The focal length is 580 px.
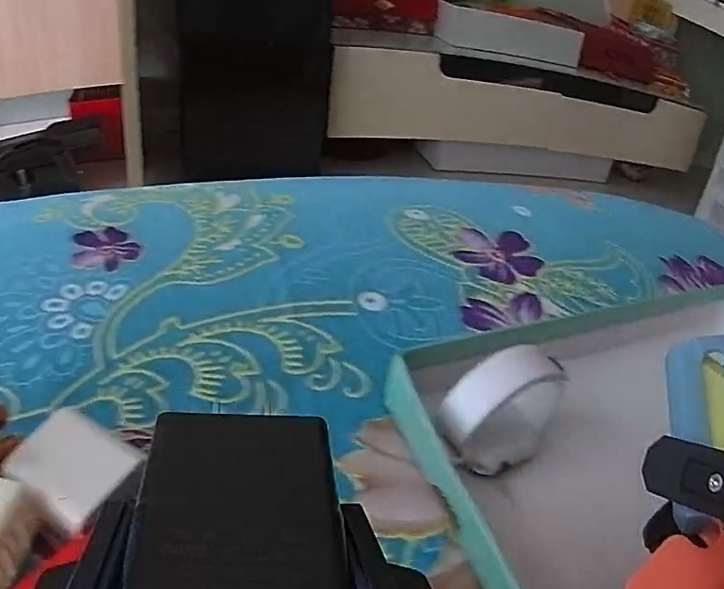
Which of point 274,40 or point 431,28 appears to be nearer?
point 274,40

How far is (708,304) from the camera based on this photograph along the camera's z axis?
0.361 meters

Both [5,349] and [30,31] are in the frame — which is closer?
[5,349]

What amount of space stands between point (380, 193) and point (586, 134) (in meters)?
1.384

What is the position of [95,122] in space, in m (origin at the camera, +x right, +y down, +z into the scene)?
(-0.613, -0.431, 1.238)

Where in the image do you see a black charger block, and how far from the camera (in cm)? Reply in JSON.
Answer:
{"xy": [237, 540], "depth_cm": 8.7}

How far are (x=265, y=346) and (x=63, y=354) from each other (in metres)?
0.100

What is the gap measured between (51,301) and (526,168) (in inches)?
61.41

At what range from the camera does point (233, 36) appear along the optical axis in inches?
43.93

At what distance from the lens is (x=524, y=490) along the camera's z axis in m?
0.235

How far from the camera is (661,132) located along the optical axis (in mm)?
1654

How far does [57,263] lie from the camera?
0.302 m

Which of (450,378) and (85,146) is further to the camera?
(85,146)

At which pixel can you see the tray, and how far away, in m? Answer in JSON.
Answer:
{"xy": [414, 417], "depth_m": 0.232}

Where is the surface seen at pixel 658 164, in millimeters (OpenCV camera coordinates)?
(1015, -450, 1740)

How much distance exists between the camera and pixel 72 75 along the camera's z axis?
3.908 feet

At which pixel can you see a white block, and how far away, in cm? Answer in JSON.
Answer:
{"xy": [75, 465], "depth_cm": 18.4}

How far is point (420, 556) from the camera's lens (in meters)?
0.205

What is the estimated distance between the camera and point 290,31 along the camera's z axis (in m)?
1.146

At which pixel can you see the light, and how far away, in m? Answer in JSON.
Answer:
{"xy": [715, 399], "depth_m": 0.175}

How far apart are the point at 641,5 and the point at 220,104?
1.523 m
